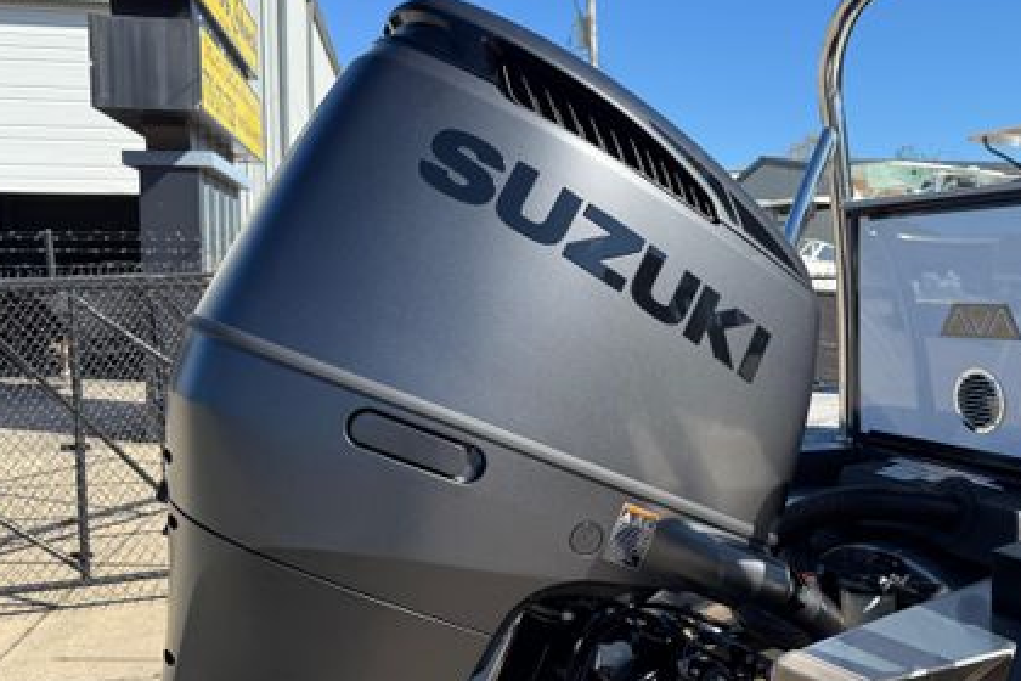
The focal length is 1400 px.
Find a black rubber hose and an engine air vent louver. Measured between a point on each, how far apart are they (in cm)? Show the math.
Black rubber hose: at (737, 577), depth ≈ 148.7 cm
Engine air vent louver: at (596, 125), depth ≈ 155.6 cm
Difference across the image ≈ 51.4 cm
Depth difference = 155.6 − 148.7 = 6.9 cm
Straight-line distance = √(difference across the image² + depth difference²) = √(51.4² + 6.9²) = 51.9 cm
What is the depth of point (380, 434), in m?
1.408
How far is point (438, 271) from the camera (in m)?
1.456
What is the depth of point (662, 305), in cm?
153.1
